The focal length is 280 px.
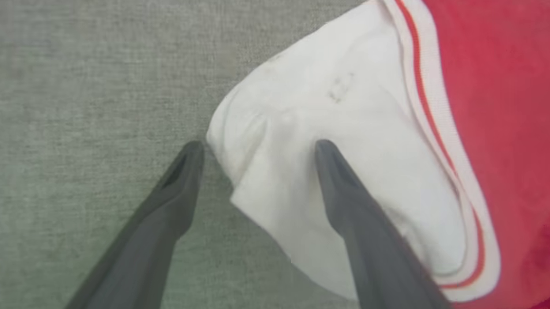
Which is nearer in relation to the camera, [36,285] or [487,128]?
[36,285]

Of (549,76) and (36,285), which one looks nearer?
(36,285)

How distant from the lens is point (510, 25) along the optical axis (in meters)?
0.141

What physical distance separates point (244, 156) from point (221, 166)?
0.040 feet

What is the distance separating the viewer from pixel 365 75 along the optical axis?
0.121 meters

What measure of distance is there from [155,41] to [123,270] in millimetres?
85

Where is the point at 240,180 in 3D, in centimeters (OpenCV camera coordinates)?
(-1.3, 1.0, 10.5)

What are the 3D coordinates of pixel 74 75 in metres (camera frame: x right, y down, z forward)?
(-0.076, -0.030, 0.101)

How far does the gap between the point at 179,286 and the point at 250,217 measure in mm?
38

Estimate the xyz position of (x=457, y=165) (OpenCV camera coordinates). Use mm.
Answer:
(81, 5, 125)

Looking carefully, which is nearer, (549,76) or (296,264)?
(296,264)

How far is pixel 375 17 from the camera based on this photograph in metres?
0.128

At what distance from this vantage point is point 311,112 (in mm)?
113

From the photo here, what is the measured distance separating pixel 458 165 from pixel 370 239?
0.268 ft

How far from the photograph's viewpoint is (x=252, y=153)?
0.105 m

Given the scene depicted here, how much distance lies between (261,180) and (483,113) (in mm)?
112

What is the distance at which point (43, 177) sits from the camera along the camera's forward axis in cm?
9.9

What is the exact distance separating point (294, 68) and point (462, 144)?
0.084 meters

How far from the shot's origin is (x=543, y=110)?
0.459ft

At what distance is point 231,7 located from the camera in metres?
0.115

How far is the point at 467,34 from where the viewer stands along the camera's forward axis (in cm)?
13.3
